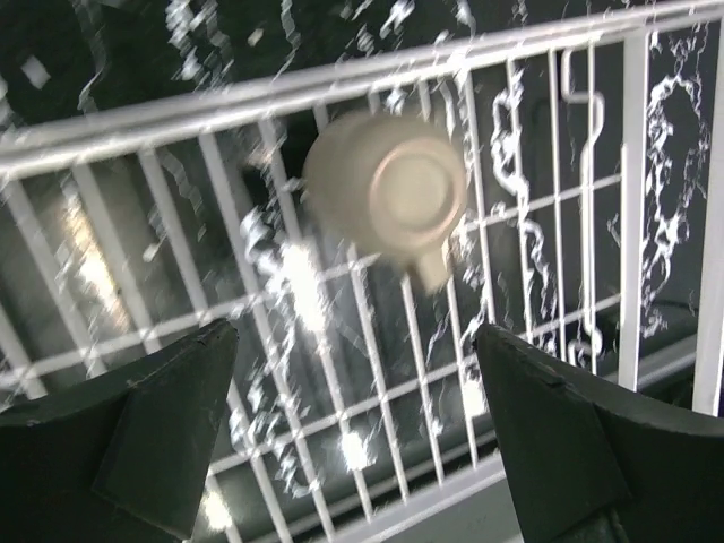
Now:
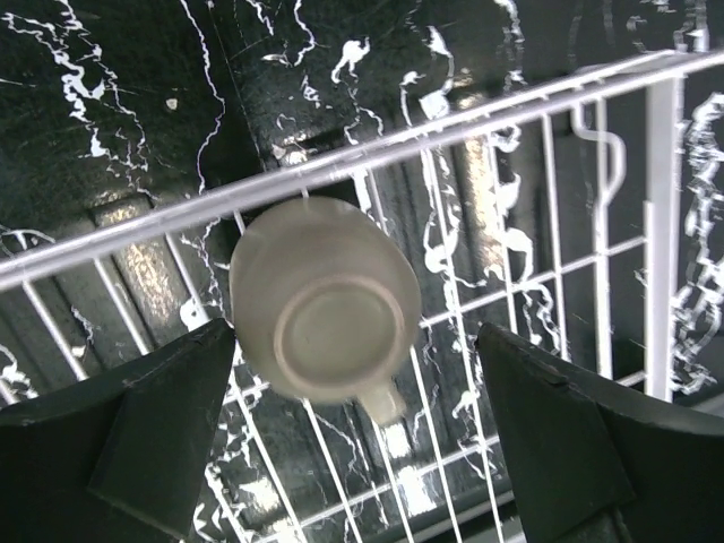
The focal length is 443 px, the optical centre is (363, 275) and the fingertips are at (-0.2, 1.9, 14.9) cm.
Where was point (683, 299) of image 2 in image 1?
[645, 250]
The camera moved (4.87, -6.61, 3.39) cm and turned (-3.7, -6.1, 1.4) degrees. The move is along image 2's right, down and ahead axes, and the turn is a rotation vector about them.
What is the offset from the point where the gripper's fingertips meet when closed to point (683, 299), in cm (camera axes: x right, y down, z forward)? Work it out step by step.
In image 1: (645, 250)
Lens distortion: small
With the camera's turn undone = (645, 250) rotated by (3.7, 6.1, -1.4) degrees = (717, 210)
Parallax in y = 210 - 299 = -89 px
Pixels from centre = 210 - 275 = -65 px
Depth = (focal length * move down - pixels from centre * move ahead) / parallax = (443 * (-6.61) - (-65) * 3.39) / (-89) = (-2928.23 - (-220.35)) / (-89) = -2707.88 / (-89) = 30.4 cm
Right of the camera ≈ 22.3 cm
Down from the camera ≈ 1.6 cm
From the fingertips = (right, down, depth) - fingertips = (22.3, 1.6, 30.4) - (-0.2, 1.9, 14.9) = (22.5, -0.3, 15.5) cm
Would the fingertips close on that exact spot? no
